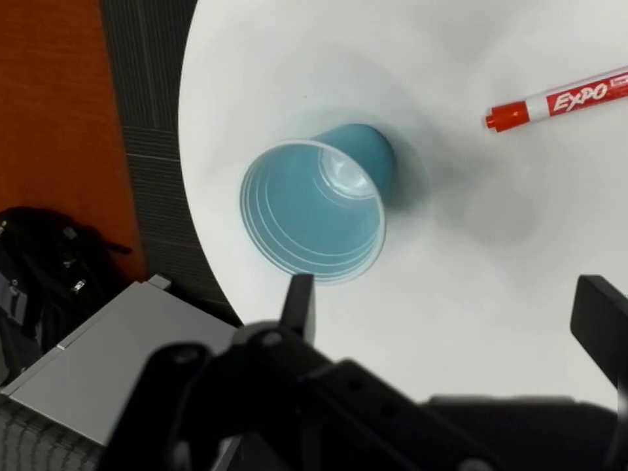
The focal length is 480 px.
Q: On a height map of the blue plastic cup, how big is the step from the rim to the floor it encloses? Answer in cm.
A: 11
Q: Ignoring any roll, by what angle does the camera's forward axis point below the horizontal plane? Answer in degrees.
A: 58
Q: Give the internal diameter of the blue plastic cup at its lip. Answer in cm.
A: 8
